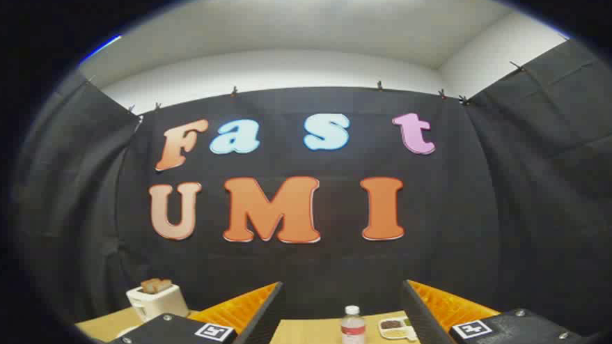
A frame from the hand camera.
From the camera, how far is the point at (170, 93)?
About 119.4 cm
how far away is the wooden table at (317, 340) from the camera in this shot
About 46.1 cm
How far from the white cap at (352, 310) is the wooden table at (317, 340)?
About 19.9 cm
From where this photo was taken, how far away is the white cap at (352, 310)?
About 40.9 cm
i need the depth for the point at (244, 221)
About 71.9 cm
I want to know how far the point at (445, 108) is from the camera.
About 82.9 cm
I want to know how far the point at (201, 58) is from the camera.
About 130.0 cm
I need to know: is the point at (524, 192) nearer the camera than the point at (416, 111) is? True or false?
True
